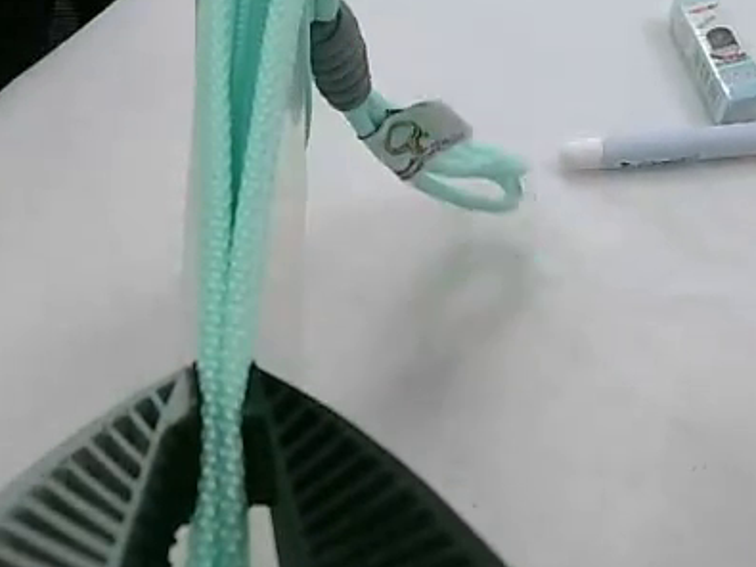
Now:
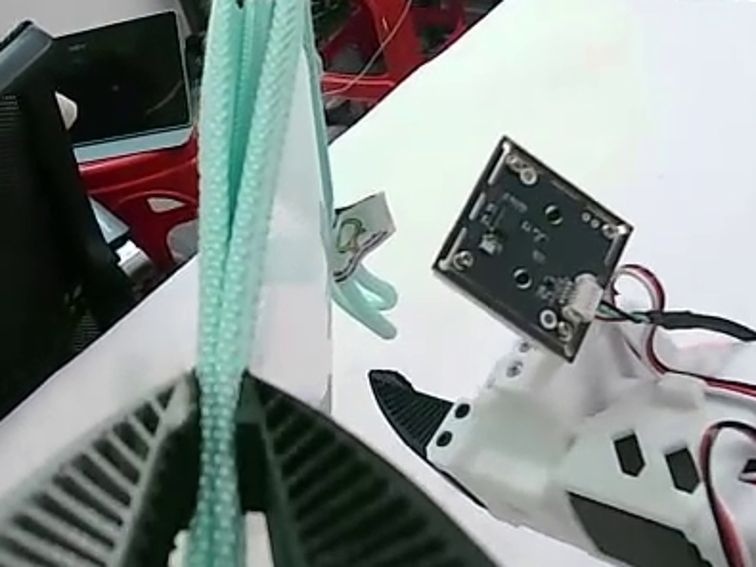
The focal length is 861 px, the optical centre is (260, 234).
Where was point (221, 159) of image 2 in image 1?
moved
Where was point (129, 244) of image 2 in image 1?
out of view
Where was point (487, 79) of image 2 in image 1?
out of view
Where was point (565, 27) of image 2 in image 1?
out of view
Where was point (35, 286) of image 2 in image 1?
out of view
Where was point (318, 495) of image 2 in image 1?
on the gripper
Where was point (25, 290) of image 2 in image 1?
out of view
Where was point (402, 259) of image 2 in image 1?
out of view
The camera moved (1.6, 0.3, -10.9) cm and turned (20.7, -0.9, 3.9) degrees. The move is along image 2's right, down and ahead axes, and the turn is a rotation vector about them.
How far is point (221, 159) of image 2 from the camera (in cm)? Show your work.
Match in image 1: it moved, so can't triangulate
Depth by eye ≈ 15.1 cm
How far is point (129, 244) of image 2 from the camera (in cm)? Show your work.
Match in image 1: out of view, so can't triangulate
Depth by eye ≈ 88.2 cm
